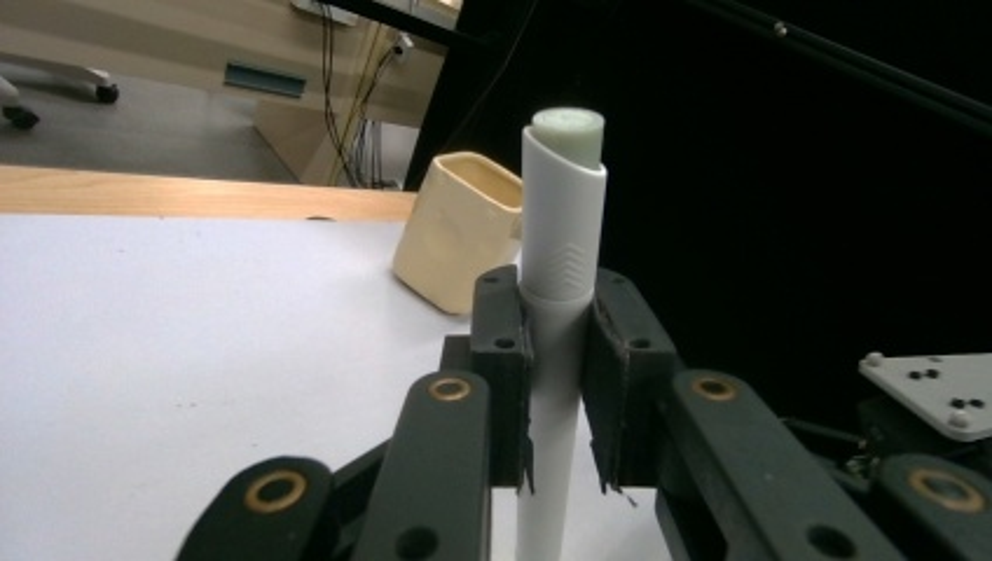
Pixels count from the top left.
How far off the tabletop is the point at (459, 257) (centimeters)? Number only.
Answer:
5.6
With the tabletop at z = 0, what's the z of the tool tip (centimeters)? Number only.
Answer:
18.0
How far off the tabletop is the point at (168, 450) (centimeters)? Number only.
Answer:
0.0
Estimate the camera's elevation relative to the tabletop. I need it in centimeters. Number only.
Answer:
23.2
